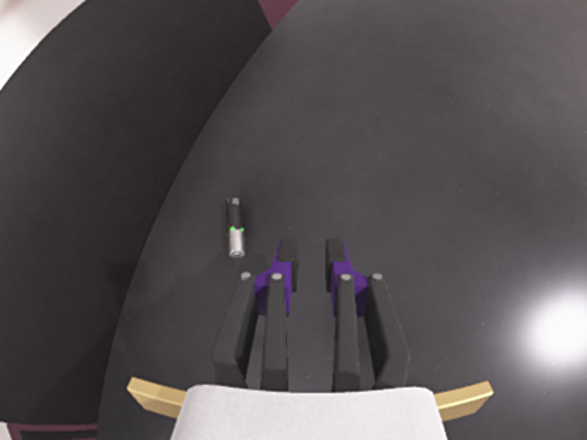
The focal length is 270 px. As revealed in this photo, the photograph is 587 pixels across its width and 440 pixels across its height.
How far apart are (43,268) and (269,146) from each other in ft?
1.985

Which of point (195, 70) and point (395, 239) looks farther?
point (195, 70)

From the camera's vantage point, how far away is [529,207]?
0.621ft

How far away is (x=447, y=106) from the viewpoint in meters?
0.267

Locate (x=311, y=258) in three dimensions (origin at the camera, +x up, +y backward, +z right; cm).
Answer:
(-3.7, -25.2, 1.7)

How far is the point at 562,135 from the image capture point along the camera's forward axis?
0.194 meters

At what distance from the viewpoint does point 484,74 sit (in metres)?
0.267

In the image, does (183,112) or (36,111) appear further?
(183,112)

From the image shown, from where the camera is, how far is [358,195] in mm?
262

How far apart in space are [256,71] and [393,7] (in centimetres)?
32.9

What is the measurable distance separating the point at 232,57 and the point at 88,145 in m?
0.637

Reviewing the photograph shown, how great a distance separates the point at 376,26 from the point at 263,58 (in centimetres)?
22.7

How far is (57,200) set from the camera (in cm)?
44.7

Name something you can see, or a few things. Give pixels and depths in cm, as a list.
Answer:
- battery (235,228): 27.6 cm

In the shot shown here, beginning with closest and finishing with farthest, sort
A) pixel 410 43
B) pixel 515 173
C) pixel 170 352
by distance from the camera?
pixel 515 173
pixel 170 352
pixel 410 43

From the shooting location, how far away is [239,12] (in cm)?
82.2

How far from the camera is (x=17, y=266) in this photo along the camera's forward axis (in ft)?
1.183

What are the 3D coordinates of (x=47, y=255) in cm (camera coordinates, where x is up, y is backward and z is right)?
(-8.7, -43.4, -58.1)
